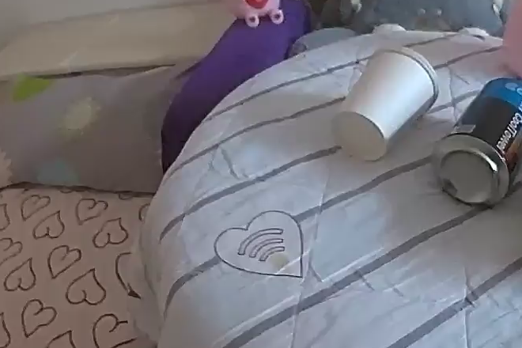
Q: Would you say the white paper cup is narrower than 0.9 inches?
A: no
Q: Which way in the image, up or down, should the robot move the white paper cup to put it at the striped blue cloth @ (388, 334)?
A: down
